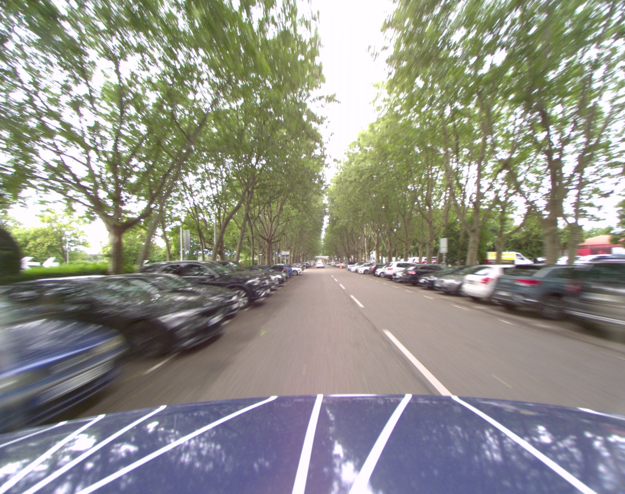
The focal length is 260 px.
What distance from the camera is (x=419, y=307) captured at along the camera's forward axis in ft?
30.6

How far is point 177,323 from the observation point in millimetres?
4403

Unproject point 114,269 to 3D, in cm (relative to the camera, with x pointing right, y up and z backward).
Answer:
(-1400, -165, -1898)

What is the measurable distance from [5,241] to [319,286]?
16.9 m

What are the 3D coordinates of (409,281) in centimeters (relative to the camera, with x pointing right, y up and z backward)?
(626, -224, -1654)

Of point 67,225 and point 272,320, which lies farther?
point 67,225

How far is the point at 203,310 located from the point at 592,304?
798 centimetres

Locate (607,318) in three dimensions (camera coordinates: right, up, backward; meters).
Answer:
(5.73, -1.39, -4.80)

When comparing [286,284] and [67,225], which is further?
[67,225]

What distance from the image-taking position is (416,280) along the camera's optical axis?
16416 millimetres

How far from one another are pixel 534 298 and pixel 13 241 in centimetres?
2316

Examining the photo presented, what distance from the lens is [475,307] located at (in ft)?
30.9

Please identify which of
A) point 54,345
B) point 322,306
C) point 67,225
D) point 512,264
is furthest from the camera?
point 67,225

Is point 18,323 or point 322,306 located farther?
point 322,306

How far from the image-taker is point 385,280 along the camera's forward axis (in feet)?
74.2

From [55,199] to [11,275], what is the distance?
473 inches

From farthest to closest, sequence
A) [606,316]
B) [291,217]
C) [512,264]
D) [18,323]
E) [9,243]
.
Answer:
[291,217], [512,264], [9,243], [606,316], [18,323]

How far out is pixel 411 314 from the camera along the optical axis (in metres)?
8.05

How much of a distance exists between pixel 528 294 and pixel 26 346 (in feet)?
32.5

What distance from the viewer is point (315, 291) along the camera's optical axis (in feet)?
48.6

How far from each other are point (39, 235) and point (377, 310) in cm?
8373

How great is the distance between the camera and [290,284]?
19617 mm

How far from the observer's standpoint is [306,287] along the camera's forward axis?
1739 centimetres
